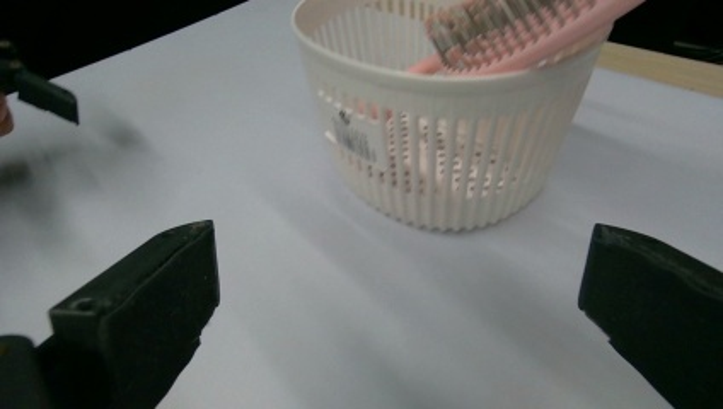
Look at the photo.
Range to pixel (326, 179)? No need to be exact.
~256 mm
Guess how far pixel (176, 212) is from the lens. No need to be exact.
~253 mm
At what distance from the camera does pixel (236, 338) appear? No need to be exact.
~187 mm
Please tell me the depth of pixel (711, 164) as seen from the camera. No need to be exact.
~227 mm
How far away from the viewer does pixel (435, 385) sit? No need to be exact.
~161 mm
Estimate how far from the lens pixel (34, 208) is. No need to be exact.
~274 mm
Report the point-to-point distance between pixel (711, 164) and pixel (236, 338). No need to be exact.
~297 mm
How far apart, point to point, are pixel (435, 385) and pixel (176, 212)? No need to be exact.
~198 mm
